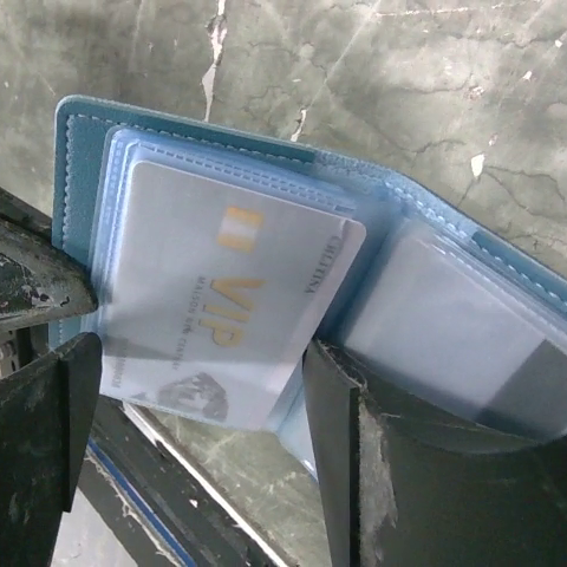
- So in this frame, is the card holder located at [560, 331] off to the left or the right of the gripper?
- Right
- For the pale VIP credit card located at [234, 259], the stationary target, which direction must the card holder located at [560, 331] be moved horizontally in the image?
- Left
